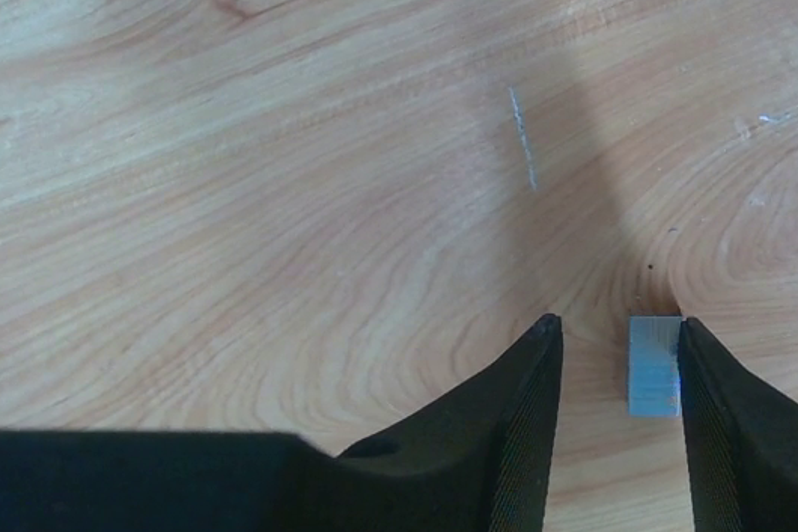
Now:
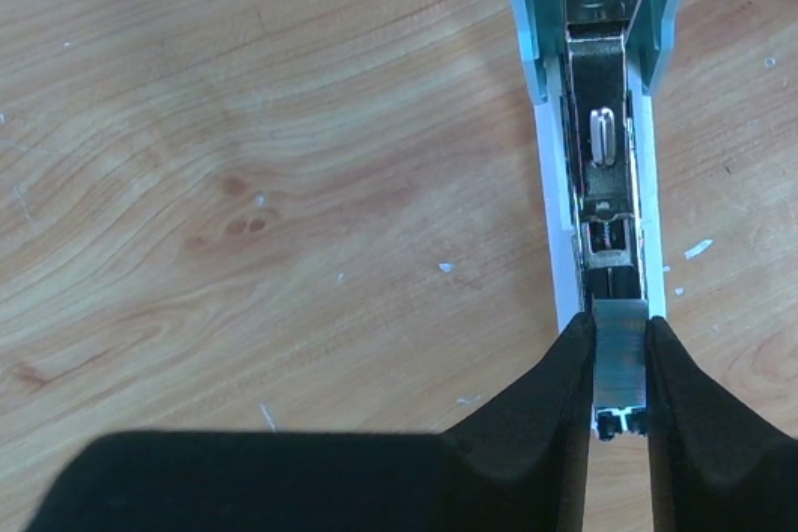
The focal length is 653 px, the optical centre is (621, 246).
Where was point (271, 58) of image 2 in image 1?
out of view
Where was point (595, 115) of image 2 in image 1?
out of view
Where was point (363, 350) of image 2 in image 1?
[656, 27]
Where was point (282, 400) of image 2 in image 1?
[538, 83]
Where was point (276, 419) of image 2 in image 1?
[525, 110]
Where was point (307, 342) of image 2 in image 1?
[586, 5]
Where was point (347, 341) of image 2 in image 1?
[637, 10]
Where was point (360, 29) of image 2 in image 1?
out of view
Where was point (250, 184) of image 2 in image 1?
out of view
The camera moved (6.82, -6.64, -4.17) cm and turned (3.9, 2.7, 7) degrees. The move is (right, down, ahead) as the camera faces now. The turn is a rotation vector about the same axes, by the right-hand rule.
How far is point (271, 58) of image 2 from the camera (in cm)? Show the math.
Same point in image 1: out of view, so can't triangulate
Depth by eye ≈ 16.4 cm
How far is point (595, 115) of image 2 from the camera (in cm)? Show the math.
Same point in image 1: out of view, so can't triangulate
Depth by eye ≈ 13.4 cm
